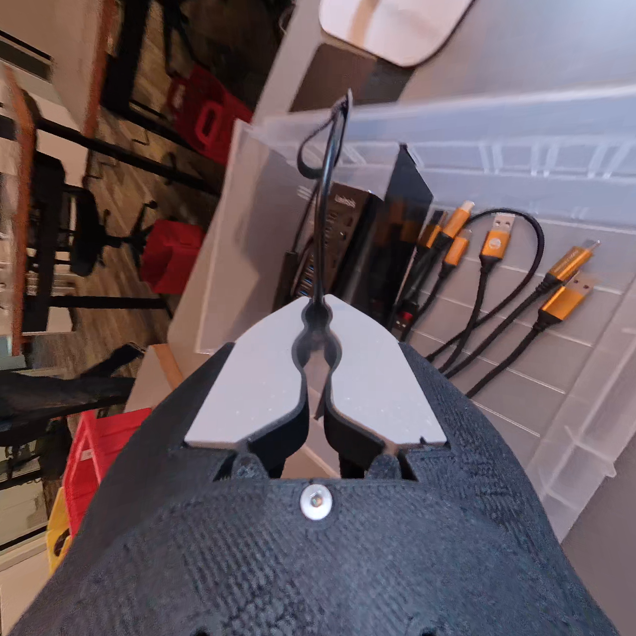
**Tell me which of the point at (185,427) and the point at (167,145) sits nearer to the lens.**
The point at (185,427)

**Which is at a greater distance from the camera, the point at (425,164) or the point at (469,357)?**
The point at (469,357)

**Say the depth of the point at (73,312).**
4.13 metres

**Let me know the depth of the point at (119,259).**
2.87 metres

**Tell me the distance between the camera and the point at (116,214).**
2.90 metres

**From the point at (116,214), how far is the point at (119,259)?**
0.49 metres

